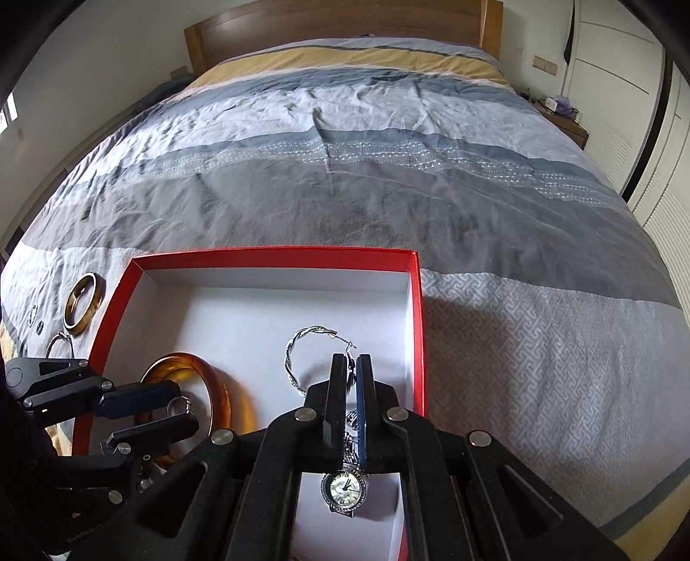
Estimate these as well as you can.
the silver wristwatch @ (345, 488) depth ... 0.095 m.
z offset the spot at (246, 101) from the spot at (211, 354) ... 0.359 m.
camera distance the striped bed @ (388, 142) minus the spot at (242, 453) ... 0.226 m.
depth reading for the spot at (387, 343) ... 0.141 m.
distance from camera to the spot at (458, 386) ... 0.126 m.
depth to the spot at (158, 410) ... 0.125 m.
distance from the striped bed @ (388, 142) to the spot at (511, 370) ... 0.287 m.
